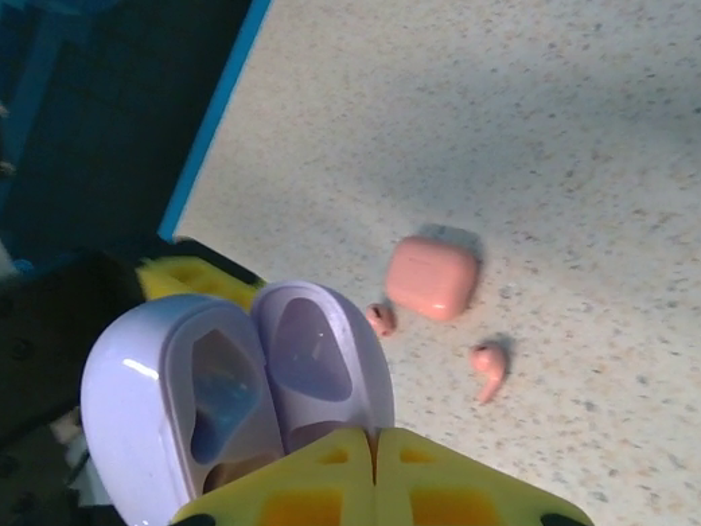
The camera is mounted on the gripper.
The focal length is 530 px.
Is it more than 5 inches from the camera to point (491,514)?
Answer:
no
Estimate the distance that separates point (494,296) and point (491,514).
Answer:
around 9.1 inches
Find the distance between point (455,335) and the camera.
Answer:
around 11.9 inches
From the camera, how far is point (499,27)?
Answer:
around 13.1 inches
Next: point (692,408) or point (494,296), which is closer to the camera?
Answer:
point (692,408)
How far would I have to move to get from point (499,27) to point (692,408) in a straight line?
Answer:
around 9.8 inches
